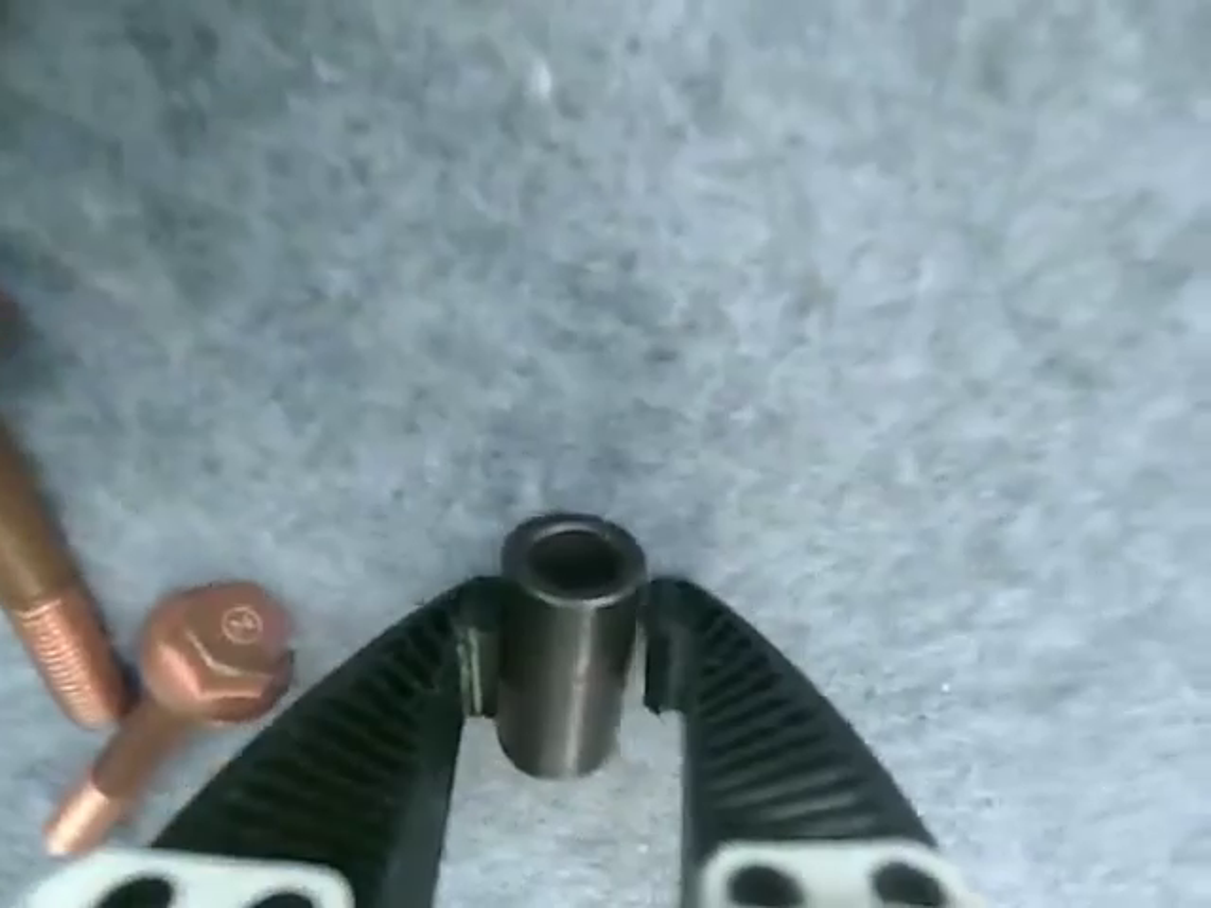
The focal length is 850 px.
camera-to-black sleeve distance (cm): 11
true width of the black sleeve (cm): 2
